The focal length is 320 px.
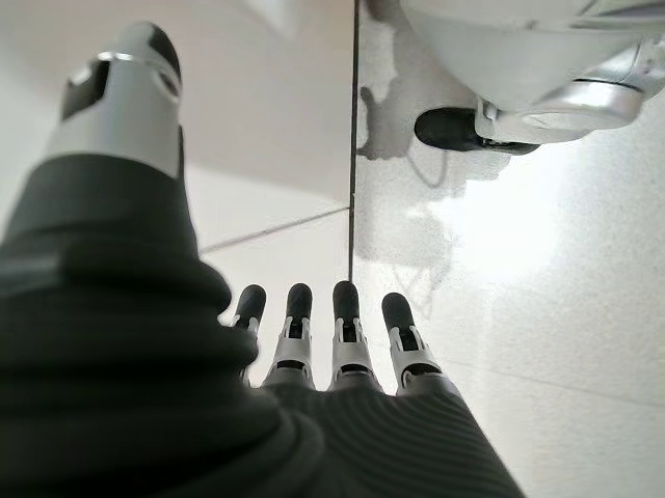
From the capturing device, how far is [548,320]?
559 mm

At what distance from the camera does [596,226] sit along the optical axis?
515 mm

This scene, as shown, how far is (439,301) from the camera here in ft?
2.038

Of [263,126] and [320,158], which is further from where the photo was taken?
[320,158]

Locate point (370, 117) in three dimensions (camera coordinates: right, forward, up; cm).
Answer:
(11.1, 60.7, 21.2)

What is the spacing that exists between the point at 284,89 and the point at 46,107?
0.240 meters

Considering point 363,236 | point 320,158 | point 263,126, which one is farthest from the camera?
point 363,236

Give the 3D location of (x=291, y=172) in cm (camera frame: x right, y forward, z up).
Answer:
(-2.3, 39.0, 7.1)

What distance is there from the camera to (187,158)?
9.61 inches

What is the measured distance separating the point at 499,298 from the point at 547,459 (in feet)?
0.991

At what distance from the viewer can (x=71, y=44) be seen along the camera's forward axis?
170 millimetres

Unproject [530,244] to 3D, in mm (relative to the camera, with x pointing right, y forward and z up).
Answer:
(364, 550, -21)

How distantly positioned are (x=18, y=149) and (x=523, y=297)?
26.17 inches

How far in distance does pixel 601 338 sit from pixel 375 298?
36.0 cm

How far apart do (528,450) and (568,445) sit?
0.213 feet

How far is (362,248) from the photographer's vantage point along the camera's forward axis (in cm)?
65.6

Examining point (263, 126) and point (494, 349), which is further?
point (494, 349)

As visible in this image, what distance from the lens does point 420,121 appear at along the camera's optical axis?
22.25 inches

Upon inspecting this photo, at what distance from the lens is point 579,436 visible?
1.870 ft

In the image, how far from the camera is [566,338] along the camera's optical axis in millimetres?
554

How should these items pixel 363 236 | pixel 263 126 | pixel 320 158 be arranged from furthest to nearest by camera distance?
pixel 363 236 > pixel 320 158 > pixel 263 126

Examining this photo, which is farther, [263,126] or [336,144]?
[336,144]

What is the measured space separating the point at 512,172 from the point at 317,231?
34.1cm
